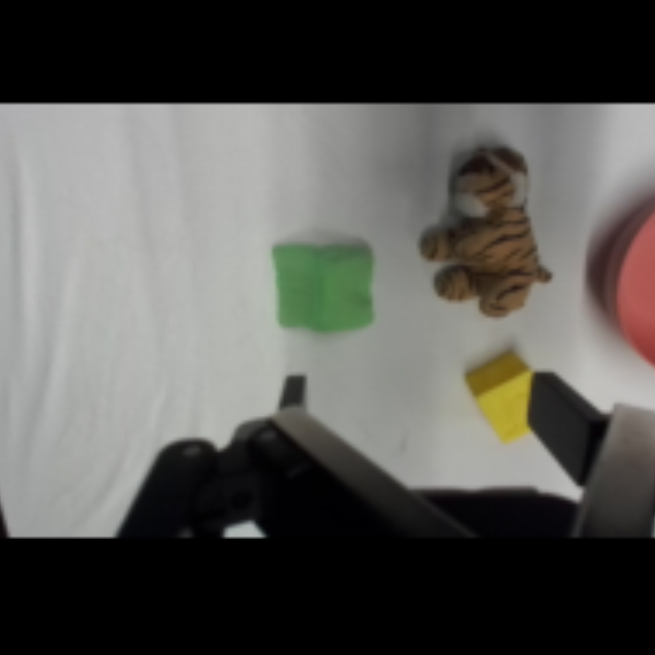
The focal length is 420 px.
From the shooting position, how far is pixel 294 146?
38.4 centimetres

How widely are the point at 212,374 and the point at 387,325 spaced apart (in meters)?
0.20

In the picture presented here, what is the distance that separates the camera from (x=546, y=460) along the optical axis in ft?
1.45

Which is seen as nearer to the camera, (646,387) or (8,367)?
(646,387)

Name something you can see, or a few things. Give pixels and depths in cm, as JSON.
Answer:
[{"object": "yellow block", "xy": [501, 394], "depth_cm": 37.4}, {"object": "tiger toy", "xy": [487, 229], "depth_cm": 33.3}, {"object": "green triangle", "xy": [322, 284], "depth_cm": 36.8}]

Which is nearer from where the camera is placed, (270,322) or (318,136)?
(318,136)

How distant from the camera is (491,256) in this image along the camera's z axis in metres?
0.33

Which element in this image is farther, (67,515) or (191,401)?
(67,515)

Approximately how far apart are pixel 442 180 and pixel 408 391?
0.21 meters

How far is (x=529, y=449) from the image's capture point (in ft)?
1.44

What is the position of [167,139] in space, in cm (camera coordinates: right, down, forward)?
(-15.0, -17.7, 39.3)

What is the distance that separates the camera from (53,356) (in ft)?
1.52

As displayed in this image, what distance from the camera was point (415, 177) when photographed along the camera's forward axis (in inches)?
14.99

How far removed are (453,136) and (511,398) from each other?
24.2 centimetres

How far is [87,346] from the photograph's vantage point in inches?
18.00

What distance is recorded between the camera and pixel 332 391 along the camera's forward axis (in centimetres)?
44.4

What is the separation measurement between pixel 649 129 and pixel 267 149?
13.18 inches

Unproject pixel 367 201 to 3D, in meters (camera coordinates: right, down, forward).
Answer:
(0.037, -0.119, 0.391)
